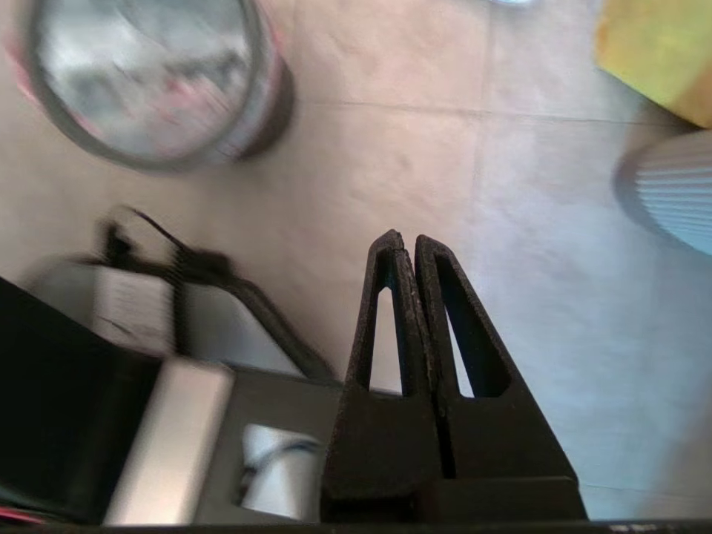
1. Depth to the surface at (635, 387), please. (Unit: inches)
The camera is 29.8 inches from the surface at (635, 387).
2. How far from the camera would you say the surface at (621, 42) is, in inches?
It's roughly 25.1 inches from the lens.
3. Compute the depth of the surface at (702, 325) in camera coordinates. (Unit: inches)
Roughly 28.5 inches from the viewpoint.
